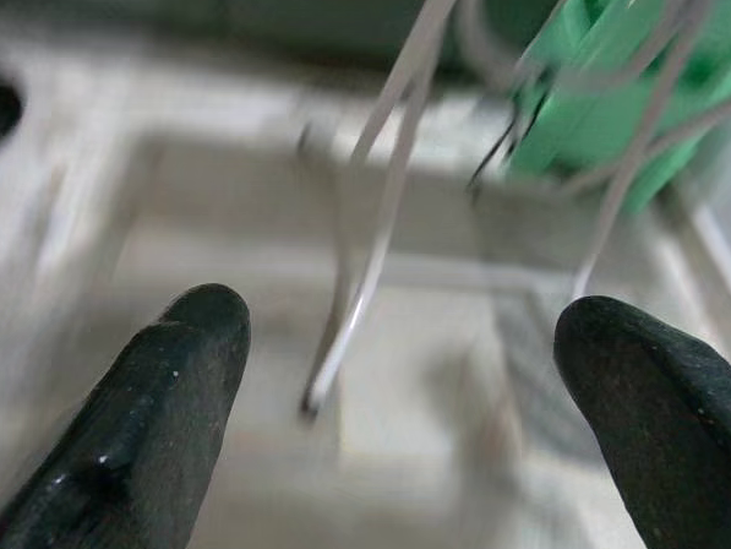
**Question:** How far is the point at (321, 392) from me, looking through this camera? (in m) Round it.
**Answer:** 0.73

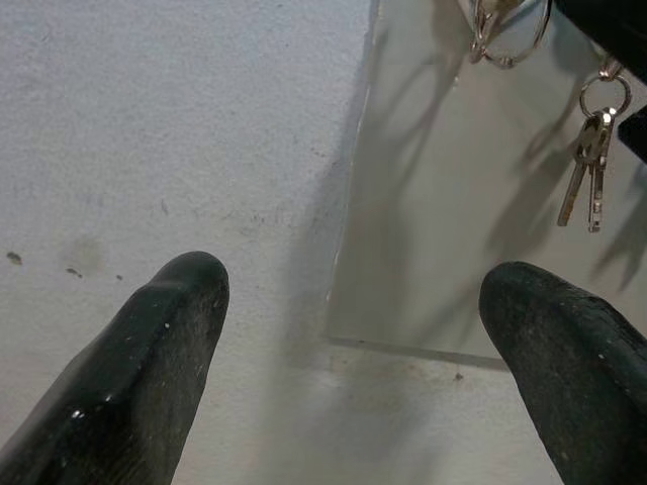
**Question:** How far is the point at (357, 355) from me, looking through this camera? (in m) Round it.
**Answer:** 0.24

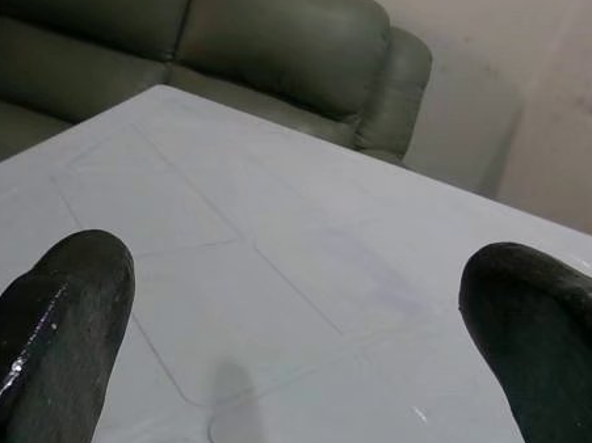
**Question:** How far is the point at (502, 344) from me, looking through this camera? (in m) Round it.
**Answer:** 0.09

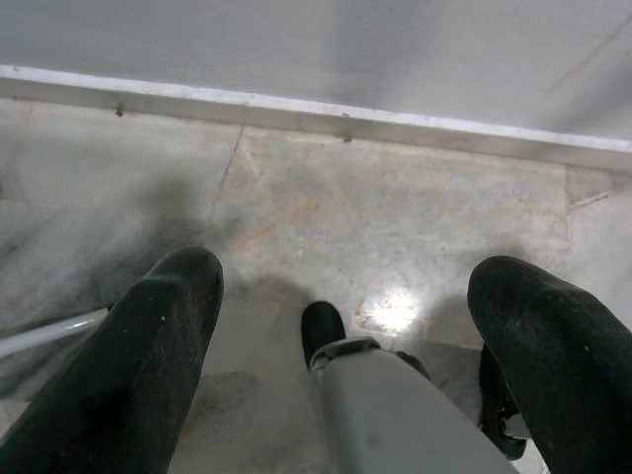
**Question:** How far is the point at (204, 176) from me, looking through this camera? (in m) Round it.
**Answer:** 0.66

